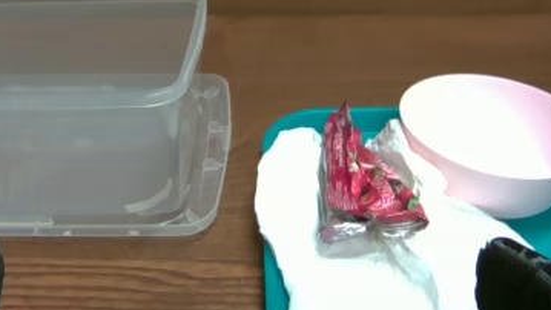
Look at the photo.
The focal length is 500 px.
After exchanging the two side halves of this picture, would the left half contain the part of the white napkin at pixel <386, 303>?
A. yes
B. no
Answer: A
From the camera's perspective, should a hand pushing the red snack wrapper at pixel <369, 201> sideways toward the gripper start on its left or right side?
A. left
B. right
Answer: B
